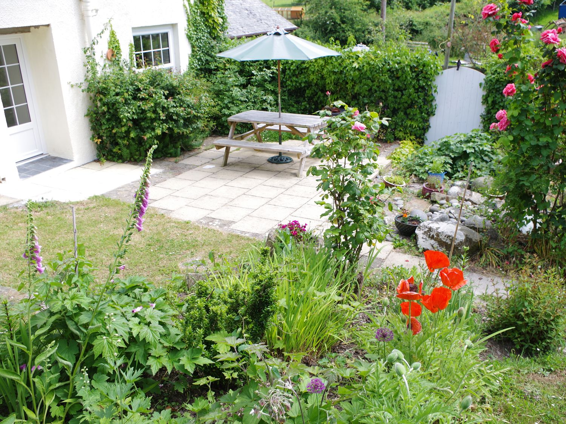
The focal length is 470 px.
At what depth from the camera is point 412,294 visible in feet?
6.53

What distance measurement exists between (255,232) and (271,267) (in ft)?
7.33

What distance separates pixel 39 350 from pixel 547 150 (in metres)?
4.16

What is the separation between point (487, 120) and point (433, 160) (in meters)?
2.21

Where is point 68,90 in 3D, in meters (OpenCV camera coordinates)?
(-3.29, -1.86, 7.24)

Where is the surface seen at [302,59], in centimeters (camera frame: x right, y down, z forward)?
(27, -219, 675)

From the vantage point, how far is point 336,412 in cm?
196

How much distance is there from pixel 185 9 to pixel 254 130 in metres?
2.81

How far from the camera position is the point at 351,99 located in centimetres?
956

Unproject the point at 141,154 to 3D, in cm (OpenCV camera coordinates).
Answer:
(-235, -95, 784)

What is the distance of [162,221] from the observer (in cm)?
553

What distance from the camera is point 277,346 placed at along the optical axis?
2.57 meters

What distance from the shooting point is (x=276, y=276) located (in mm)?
2865

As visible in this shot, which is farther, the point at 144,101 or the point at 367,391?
the point at 144,101

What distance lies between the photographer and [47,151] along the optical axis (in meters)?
7.80

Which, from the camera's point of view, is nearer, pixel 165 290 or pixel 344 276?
pixel 165 290

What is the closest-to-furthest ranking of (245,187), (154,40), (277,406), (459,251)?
1. (277,406)
2. (459,251)
3. (245,187)
4. (154,40)

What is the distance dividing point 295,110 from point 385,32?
1396cm

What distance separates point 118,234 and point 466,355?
151 inches

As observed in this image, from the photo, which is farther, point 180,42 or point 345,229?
point 180,42

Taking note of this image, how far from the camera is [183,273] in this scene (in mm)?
4145

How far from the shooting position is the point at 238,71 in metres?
9.89

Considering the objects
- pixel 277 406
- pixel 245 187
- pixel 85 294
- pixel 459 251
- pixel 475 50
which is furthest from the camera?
pixel 475 50
